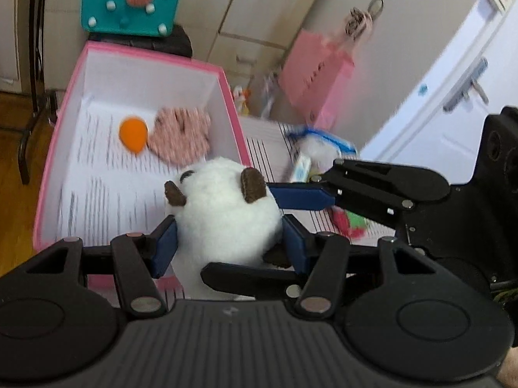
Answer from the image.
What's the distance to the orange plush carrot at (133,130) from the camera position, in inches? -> Roughly 15.0 inches from the viewpoint.
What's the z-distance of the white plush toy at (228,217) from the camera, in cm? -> Roughly 14.1 centimeters from the viewpoint.
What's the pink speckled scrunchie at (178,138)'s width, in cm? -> Roughly 8.6 centimeters.
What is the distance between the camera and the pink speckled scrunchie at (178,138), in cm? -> I'd estimate 40.1 centimeters.
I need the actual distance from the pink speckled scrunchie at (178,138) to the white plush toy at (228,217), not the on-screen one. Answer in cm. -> Straight line: 27.4 centimeters.
